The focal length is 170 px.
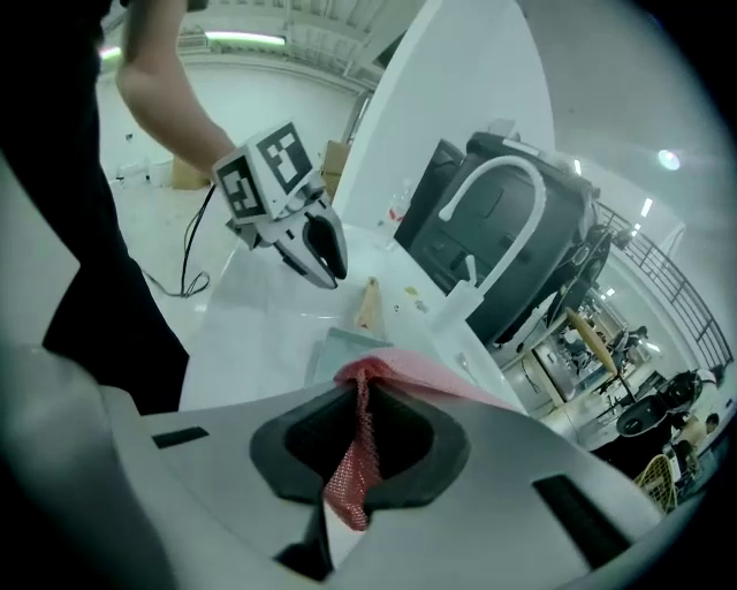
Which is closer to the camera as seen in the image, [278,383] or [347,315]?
[278,383]

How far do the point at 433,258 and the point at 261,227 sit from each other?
2.341 ft

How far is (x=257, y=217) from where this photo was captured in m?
0.14

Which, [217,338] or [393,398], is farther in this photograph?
[217,338]

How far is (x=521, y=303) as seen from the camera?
51.9 centimetres

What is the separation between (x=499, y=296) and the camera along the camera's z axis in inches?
21.58

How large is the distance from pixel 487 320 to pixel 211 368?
846mm

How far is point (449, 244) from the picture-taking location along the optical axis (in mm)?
672

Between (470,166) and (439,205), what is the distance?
22.2 cm

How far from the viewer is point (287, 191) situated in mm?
135

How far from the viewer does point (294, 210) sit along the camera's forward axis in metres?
0.17

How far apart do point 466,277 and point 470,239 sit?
0.489 feet

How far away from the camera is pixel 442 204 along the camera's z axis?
710 mm

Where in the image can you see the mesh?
(354,459)

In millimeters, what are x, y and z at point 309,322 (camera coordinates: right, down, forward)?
(-143, 75, 421)

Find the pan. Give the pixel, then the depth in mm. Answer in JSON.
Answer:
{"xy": [342, 346], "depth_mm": 389}

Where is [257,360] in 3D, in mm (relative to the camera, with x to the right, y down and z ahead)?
(-221, 138, 306)

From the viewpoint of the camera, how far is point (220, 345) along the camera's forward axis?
0.967 ft
